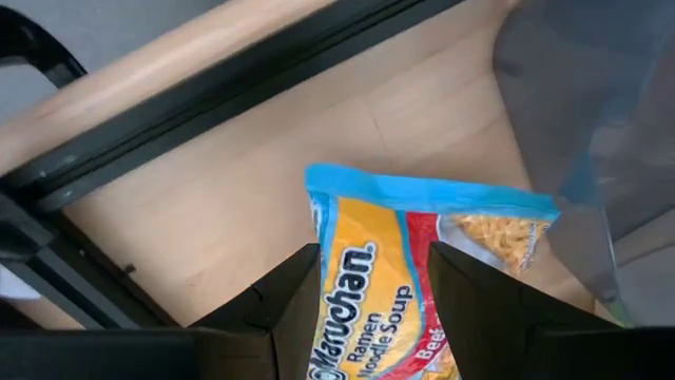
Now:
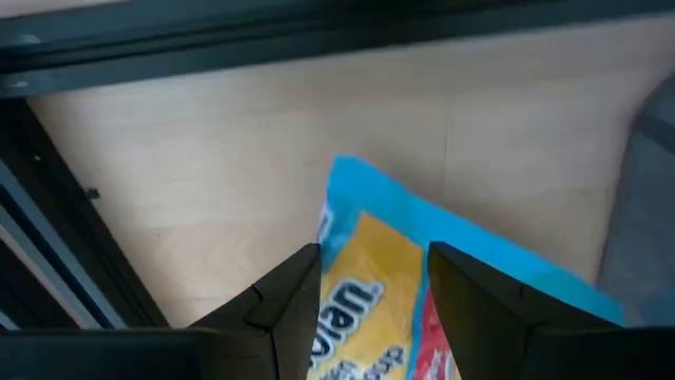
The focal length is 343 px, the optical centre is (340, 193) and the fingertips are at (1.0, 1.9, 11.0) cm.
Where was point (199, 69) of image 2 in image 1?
[185, 140]
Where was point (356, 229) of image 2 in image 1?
[340, 209]
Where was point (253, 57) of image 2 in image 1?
[223, 117]
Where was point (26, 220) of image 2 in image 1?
[84, 300]
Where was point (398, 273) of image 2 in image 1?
[383, 232]
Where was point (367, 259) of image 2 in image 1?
[356, 228]
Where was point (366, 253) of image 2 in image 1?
[354, 224]
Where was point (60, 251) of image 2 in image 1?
[119, 320]
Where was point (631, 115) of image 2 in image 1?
[489, 62]
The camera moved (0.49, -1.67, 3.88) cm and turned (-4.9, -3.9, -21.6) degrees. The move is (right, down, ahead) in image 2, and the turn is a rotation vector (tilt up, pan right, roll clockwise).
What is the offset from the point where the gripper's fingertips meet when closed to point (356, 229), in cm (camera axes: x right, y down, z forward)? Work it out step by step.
In image 1: (340, 209)
Lens distortion: small
Without the rotation = (340, 209) rotated by (4.9, 3.9, 21.6) degrees = (362, 184)
Parallax in y = 184 - 229 = -45 px
Pixels from centre = 184 - 193 = -9 px
Depth = (focal length × move down - pixels from centre × move ahead) / parallax = (343 × (-1.67) - (-9) × 3.88) / (-45) = (-572.81 - (-34.92)) / (-45) = -537.89 / (-45) = 12.0 cm
Right of the camera = (x - centre x) × depth / focal length = (356 - 340) × 12.0 / 343 = 0.6 cm
Down from the camera = (y - centre y) × depth / focal length = (229 - 193) × 12.0 / 343 = 1.3 cm
From the fingertips = (right, down, depth) - fingertips = (0.6, 1.3, 12.0) - (1.0, 1.9, 11.0) = (-0.4, -0.6, 1.0) cm
Would the fingertips close on that exact spot? maybe
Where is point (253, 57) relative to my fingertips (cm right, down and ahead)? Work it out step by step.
In image 1: (223, 117)
Lens distortion: small
Without the rotation = (223, 117) rotated by (4.9, 3.9, 21.6) degrees = (287, 54)
Parallax in x = 287 - 253 = 34 px
Pixels from centre = 287 - 340 = -53 px
Depth = (focal length × move right - pixels from centre × move ahead) / parallax = (343 × 0.49 - (-53) × 3.88) / 34 = (168.07 - (-205.64)) / 34 = 373.71 / 34 = 11.0 cm
Right of the camera = (x - centre x) × depth / focal length = (253 - 340) × 11.0 / 343 = -2.8 cm
Down from the camera = (y - centre y) × depth / focal length = (57 - 193) × 11.0 / 343 = -4.4 cm
From the fingertips = (right, down, depth) - fingertips = (-2.8, -4.4, 11.0) - (1.0, 1.9, 11.0) = (-3.8, -6.3, 0.0) cm
Would the fingertips close on that exact spot? no
